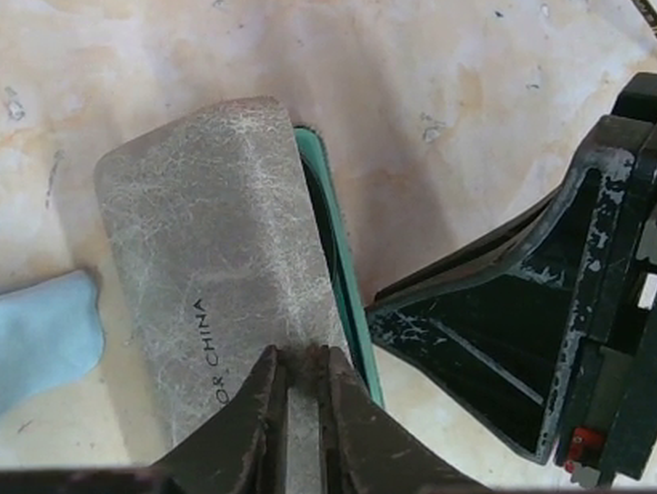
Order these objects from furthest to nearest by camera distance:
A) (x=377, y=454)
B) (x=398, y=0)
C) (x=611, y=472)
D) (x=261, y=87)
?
(x=398, y=0) > (x=261, y=87) > (x=611, y=472) > (x=377, y=454)

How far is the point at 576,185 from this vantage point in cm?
14.2

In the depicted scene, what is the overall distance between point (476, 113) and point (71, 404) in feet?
0.638

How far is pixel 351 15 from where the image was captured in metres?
0.246

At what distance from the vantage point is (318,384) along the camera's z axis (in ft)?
0.480

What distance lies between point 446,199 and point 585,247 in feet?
0.383

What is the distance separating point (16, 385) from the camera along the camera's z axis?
0.186 meters

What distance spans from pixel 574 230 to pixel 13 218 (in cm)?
16.4

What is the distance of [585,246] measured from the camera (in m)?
0.147

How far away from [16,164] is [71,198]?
0.76 inches

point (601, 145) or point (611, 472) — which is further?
point (611, 472)

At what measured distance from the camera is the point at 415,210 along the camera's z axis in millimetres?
255

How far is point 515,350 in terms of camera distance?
185 millimetres

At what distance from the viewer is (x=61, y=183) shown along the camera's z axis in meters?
0.201

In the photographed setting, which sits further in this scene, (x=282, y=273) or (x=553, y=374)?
(x=553, y=374)

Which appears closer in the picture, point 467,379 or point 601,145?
point 601,145

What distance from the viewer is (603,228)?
0.463 feet

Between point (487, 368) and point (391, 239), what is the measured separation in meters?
0.072

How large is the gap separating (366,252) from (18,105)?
132 mm

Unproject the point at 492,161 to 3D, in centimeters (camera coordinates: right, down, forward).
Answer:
(6.9, -3.6, 27.1)

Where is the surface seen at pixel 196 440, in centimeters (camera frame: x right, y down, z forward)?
(-1.9, 2.8, 8.9)

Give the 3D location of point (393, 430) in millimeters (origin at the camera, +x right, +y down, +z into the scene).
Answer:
(10, 28, 94)

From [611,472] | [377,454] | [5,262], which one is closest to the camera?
[377,454]
